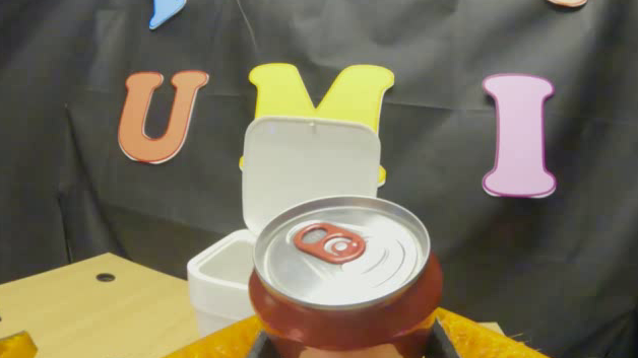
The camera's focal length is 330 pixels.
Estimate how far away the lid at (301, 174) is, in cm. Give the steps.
Physical span ≈ 18.6 cm
Edge pixels: (243, 174), (377, 174)
Apparent span = 377 - 243 = 134 px
Distance = focal length · physical span / apparent span = 330 · 18.6 / 134 = 45.8 cm
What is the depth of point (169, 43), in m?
0.77
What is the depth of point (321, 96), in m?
0.71
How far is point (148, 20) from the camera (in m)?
0.77
